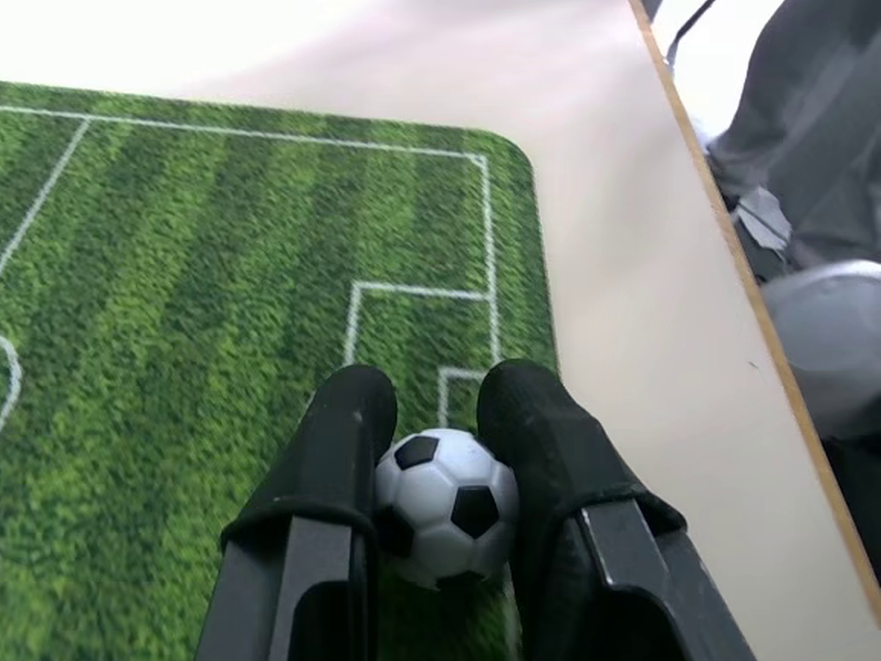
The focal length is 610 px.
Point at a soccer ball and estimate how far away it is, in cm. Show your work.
Location: (445, 492)
Endpoints: (445, 429), (445, 585)
Apparent size = 585 − 429 = 156 px
Actual size ≈ 2.0 cm
Distance from the camera = focal length × actual size ÷ apparent size = 610 × 2.0 ÷ 156 = 7.8 cm
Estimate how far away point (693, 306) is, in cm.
13.7
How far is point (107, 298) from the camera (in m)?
0.131
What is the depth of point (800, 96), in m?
0.773
